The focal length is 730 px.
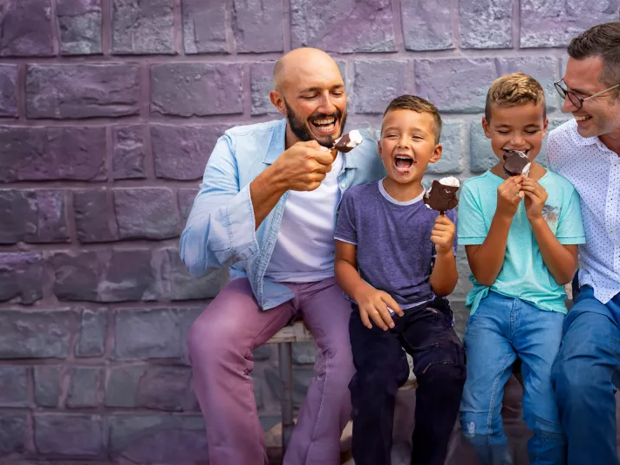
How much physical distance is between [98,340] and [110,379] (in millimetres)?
202

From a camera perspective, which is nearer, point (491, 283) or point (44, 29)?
point (491, 283)

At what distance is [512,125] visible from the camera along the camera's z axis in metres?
2.75

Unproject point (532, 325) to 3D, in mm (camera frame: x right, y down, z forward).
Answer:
(798, 335, 2631)

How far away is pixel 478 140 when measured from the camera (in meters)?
3.43

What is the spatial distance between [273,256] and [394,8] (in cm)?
130

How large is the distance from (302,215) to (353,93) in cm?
79

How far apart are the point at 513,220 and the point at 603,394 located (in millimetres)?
721

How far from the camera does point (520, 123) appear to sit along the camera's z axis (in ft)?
8.98

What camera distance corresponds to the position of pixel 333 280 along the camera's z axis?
2952 millimetres

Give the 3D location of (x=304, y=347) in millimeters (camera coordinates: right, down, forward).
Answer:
(-25, 556, 3529)

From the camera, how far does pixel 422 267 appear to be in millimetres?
2717

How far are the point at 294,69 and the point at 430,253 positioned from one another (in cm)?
91

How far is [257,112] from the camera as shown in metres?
3.43

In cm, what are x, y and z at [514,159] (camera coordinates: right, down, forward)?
(74, -26, 263)

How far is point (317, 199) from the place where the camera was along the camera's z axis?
9.69 feet

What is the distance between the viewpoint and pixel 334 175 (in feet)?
9.79

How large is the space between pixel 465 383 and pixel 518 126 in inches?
38.1

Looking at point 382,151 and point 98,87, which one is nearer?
point 382,151

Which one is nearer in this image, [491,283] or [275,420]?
[491,283]

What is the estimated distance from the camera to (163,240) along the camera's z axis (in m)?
3.50
